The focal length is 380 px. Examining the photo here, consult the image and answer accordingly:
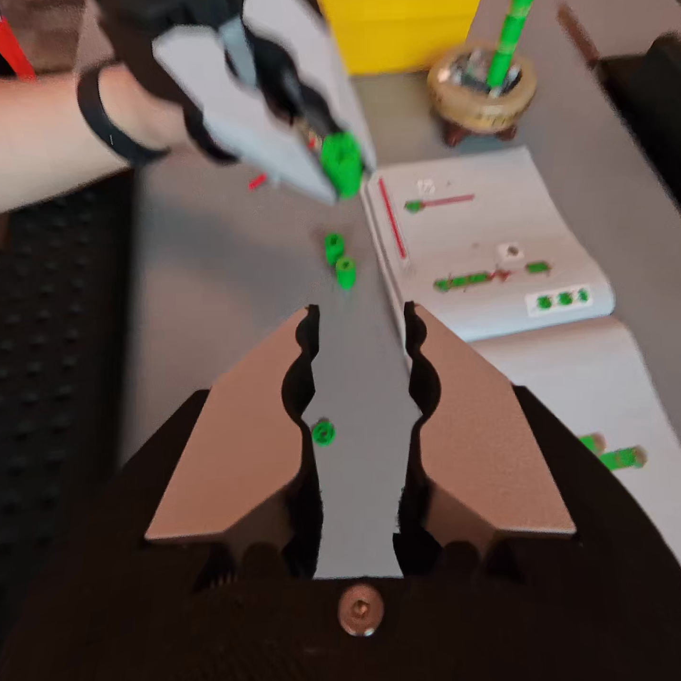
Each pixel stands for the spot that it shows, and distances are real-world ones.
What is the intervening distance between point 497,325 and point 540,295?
0.143ft

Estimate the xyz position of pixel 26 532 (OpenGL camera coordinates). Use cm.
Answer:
(-18.2, -11.2, -23.7)

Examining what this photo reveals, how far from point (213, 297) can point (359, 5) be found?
31.1 cm

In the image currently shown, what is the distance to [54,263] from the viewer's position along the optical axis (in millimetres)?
316

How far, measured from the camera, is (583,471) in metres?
0.070

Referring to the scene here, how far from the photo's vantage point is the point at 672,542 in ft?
0.767

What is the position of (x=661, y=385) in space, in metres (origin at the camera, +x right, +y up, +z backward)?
(0.246, -0.034, -0.275)

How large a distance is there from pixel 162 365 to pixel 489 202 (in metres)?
0.316

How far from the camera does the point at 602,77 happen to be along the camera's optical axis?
427 mm

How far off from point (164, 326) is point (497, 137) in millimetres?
364

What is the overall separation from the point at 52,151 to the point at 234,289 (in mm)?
155

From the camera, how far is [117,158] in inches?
11.52

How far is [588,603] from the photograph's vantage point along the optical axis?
52mm

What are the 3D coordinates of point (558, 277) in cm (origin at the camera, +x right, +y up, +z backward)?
(18.0, 5.1, -30.2)

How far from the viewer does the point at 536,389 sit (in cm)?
27.7

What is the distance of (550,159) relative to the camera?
37.2cm

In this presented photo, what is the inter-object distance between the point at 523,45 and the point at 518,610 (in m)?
0.591

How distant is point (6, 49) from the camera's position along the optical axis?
101.6cm
